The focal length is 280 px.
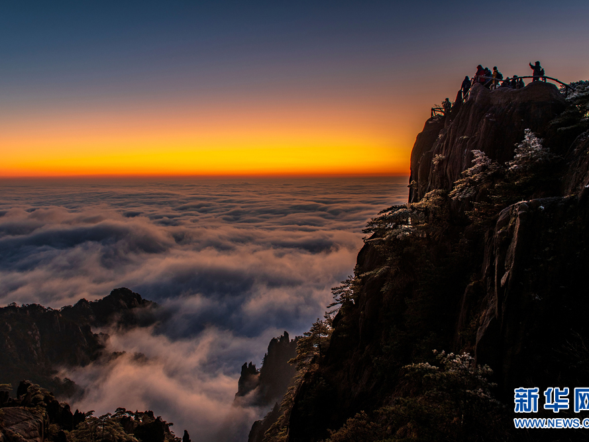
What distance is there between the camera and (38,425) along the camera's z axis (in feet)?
70.2

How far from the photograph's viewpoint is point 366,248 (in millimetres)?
25423

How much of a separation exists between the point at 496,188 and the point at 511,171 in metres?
0.93

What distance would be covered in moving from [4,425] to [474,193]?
34.0 m

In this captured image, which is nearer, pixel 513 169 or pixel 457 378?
pixel 457 378

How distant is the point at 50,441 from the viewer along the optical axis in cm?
2327

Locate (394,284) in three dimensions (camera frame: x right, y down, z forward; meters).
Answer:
(5.86, 3.76, 16.90)

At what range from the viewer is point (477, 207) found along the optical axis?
1486 cm

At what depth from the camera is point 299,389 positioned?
19913 millimetres

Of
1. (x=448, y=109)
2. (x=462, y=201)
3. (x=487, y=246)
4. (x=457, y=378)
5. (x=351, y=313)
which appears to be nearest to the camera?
(x=457, y=378)

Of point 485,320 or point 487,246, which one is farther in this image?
point 487,246

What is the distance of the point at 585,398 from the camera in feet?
25.5

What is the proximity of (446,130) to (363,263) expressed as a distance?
1341 centimetres

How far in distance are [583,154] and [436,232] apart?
754 cm

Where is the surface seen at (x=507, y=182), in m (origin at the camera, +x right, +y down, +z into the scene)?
(10.12, -1.82, 13.86)

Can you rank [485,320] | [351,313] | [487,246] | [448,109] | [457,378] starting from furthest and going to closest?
[448,109] > [351,313] > [487,246] > [485,320] > [457,378]

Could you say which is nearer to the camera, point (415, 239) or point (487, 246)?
point (487, 246)

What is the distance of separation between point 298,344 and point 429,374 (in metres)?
16.5

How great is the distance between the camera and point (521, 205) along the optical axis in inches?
400

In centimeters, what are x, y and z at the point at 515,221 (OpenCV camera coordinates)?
(768, 3, 1014)

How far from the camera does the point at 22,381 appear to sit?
29.2m

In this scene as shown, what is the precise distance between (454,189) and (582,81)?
8.32 metres

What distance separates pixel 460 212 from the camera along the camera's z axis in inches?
672
